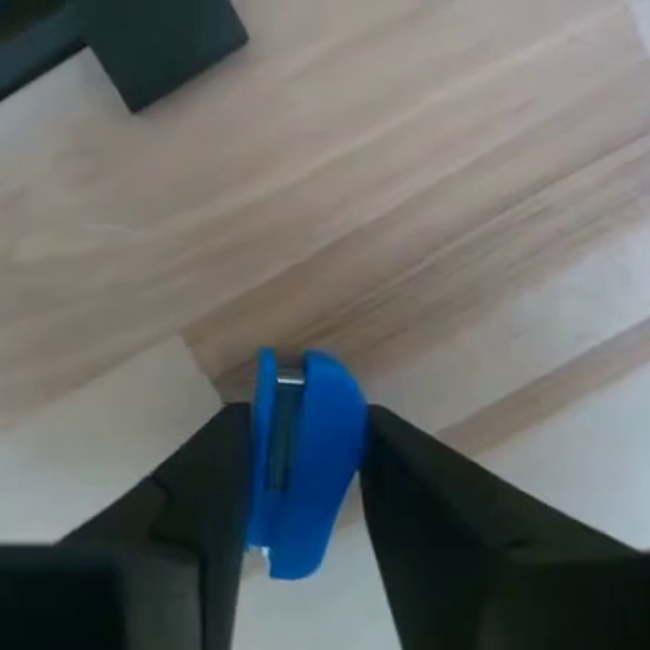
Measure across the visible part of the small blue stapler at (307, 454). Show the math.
Actual size ~ 4.0 cm
Edges: (300, 577), (314, 350)
Apparent size = sqrt((314 - 300)**2 + (577 - 350)**2) = 227 px
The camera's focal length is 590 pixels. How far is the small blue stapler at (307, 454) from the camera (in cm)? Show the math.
Distance = focal length * actual size / apparent size = 590 * 4.0 / 227 = 10.4 cm
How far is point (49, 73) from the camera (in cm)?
10.3
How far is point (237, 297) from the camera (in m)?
0.107
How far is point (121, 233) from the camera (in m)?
0.105
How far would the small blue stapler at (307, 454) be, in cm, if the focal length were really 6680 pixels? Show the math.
Distance = focal length * actual size / apparent size = 6680 * 4.0 / 227 = 117.7 cm
